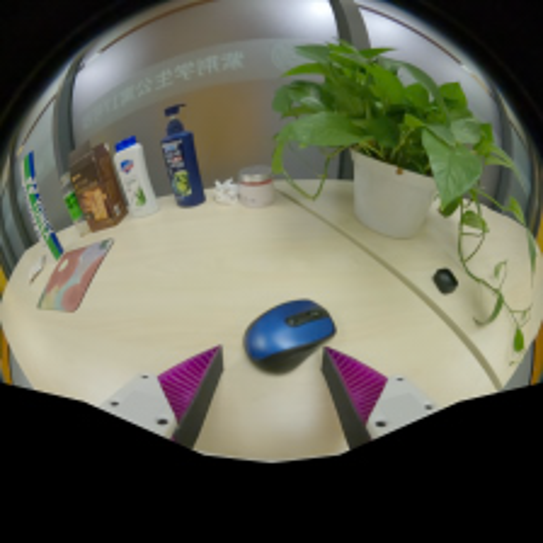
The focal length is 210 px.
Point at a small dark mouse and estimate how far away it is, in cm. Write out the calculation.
Location: (284, 335)
Endpoints: (269, 311), (306, 356)
Size in pixels = sqrt((306 - 269)^2 + (356 - 311)^2) = 58 px
Physical size ≈ 5.5 cm
Depth = focal length * physical size / size in pixels = 210 * 5.5 / 58 = 19.9 cm
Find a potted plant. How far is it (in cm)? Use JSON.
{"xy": [386, 129], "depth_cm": 17.2}
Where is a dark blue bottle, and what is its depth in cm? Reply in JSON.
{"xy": [178, 149], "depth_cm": 33.5}
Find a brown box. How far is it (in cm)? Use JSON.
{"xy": [98, 204], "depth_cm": 37.3}
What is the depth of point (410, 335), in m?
0.201
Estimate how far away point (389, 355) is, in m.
0.189
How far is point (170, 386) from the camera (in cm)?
9.3
